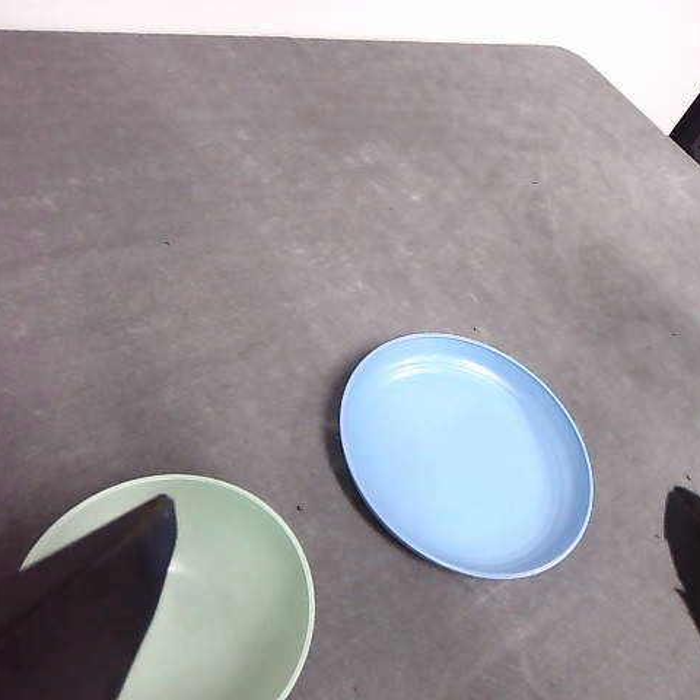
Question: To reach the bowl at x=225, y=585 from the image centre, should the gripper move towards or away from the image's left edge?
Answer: Towards.

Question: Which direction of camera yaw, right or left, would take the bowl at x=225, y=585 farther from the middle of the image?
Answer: Right.

